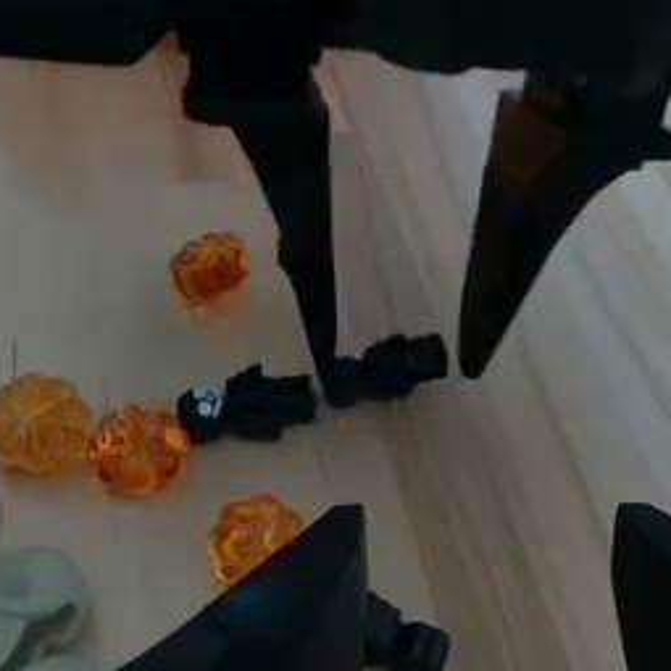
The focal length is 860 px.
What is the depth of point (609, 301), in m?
0.280
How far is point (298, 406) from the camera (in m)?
0.220
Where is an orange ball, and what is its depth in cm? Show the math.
Position in the image: (138, 448)
Edge pixels: (103, 482), (172, 414)
Size in the image = √((172 - 103)² + (482 - 414)²) = 97 px
True size ≈ 2.3 cm
Distance from the camera = focal length · true size / size in the image = 860 · 2.3 / 97 = 20.4 cm
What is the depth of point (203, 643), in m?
0.069
